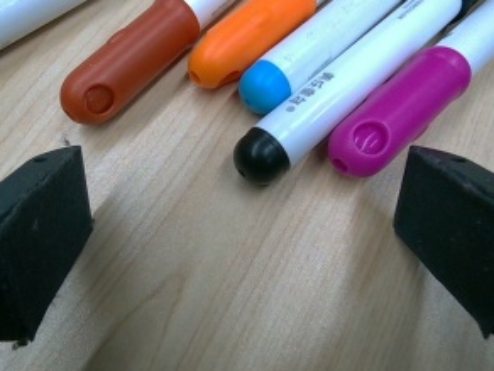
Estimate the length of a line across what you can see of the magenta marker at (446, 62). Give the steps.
Actual span ≈ 1.5 cm
Edges: (431, 46), (467, 84)
Span in the image = sqrt((467 - 431)^2 + (84 - 46)^2) = 52 px
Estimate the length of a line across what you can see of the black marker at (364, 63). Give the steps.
Actual span ≈ 1.4 cm
Edges: (350, 47), (381, 83)
Span in the image = sqrt((381 - 350)^2 + (83 - 47)^2) = 48 px
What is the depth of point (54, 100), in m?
0.115
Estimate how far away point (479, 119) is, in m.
0.113
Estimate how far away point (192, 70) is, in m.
0.107
